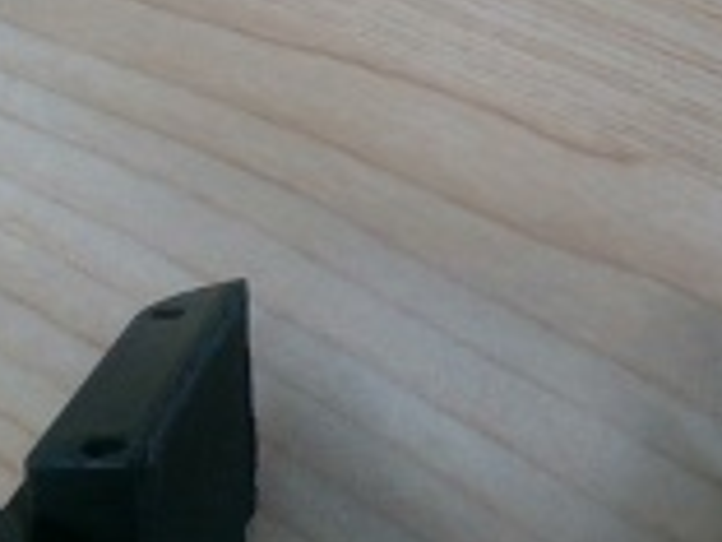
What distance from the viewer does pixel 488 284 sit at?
4.77 inches

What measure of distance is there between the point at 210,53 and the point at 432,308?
0.161ft

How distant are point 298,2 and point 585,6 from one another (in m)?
0.041

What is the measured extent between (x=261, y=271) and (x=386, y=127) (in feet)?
0.088

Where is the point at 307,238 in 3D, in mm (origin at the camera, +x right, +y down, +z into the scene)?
(-6, -4, 124)

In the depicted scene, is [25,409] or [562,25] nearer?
[25,409]

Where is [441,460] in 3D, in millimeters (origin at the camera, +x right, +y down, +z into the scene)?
(9, 21, 110)

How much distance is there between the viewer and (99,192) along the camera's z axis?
128mm

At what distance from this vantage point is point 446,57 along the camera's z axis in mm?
139

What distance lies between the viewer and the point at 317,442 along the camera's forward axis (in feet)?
0.364

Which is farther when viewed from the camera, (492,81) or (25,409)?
(492,81)

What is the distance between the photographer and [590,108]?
13.5cm

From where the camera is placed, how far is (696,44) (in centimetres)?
14.1

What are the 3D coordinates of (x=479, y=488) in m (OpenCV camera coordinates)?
(0.013, 0.024, 0.108)

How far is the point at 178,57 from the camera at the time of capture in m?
0.139

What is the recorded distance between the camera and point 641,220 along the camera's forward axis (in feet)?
0.412

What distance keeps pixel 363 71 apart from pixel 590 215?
37 millimetres

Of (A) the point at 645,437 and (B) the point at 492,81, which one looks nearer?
(A) the point at 645,437

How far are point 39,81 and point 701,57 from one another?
0.090 m

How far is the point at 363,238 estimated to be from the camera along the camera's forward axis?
0.408 feet

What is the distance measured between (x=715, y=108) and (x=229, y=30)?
0.067m
